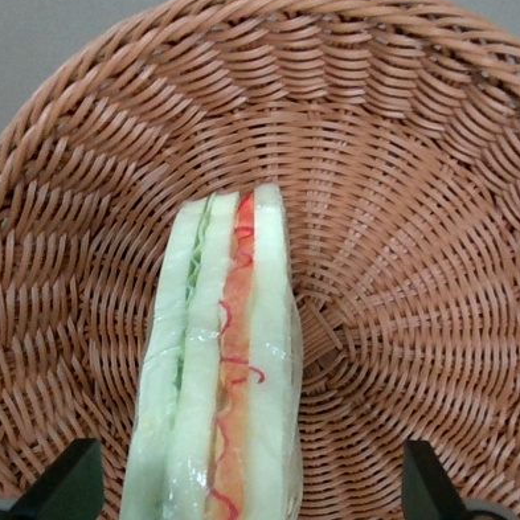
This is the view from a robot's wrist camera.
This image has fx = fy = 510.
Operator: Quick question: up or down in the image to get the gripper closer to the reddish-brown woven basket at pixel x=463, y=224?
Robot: up
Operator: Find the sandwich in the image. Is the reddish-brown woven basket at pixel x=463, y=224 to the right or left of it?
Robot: right
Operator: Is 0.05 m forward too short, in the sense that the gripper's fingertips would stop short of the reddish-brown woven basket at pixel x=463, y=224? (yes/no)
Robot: yes
